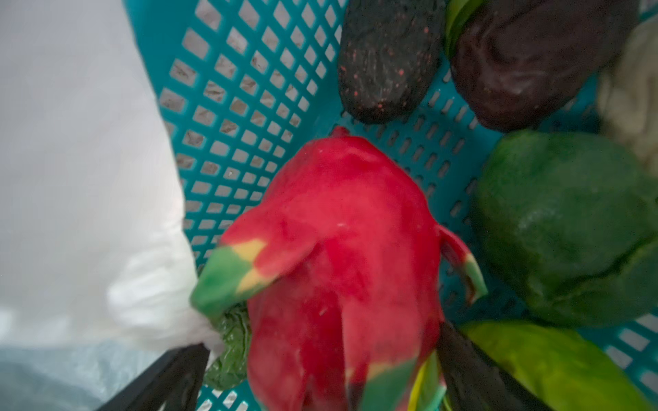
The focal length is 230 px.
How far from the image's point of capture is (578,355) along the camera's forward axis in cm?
8.8

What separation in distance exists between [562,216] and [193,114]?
146 millimetres

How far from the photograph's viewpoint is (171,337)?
8.5cm

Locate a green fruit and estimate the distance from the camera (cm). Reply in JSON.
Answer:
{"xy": [562, 228], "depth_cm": 8.2}

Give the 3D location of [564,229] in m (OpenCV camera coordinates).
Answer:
(0.085, 0.009, 0.081)

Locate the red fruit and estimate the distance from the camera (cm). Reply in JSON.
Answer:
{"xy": [338, 231], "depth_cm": 6.9}

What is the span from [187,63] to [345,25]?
72 mm

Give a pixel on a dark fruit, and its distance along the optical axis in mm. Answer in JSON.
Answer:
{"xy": [388, 60], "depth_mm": 99}

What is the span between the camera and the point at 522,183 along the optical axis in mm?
90

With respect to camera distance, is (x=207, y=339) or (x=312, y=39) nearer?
(x=207, y=339)

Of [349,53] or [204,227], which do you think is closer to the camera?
[349,53]

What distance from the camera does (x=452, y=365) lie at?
3.28 inches

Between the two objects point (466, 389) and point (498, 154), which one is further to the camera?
point (498, 154)

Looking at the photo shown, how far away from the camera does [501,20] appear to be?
9.4 cm

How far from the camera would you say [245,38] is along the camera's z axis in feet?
0.318

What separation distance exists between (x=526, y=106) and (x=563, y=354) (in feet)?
0.302

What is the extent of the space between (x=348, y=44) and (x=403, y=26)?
0.95 inches

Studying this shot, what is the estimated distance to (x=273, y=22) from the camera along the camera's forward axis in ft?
0.332

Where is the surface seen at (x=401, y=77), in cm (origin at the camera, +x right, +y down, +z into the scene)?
(3.3, -5.1, 9.9)

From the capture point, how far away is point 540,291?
9.2cm
